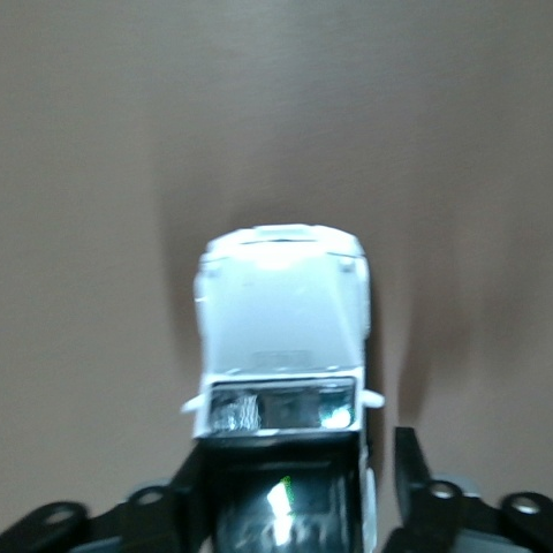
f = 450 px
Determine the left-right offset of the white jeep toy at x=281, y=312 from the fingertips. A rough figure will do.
Left 6 millimetres
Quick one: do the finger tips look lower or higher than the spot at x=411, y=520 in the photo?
Higher
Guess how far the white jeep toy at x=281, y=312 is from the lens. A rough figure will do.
About 123 millimetres
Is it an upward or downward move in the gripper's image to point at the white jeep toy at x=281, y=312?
Up
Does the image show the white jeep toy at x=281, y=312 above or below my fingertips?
Above
